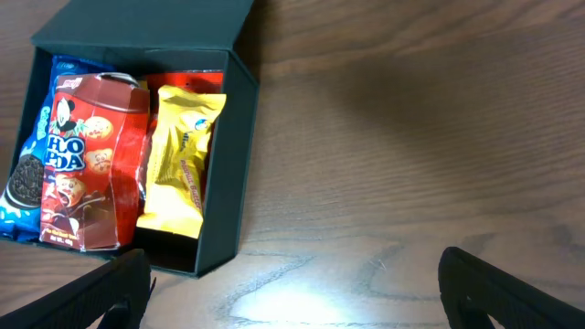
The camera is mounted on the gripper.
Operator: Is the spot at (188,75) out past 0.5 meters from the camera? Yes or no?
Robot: No
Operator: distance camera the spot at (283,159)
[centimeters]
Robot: 30.1 centimeters
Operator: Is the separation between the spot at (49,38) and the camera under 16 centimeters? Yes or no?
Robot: No
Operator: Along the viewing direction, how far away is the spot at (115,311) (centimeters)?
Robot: 8.3 centimeters
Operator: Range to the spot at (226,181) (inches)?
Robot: 10.1 inches
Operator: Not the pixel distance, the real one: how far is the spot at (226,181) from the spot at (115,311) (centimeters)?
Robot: 17.5 centimeters
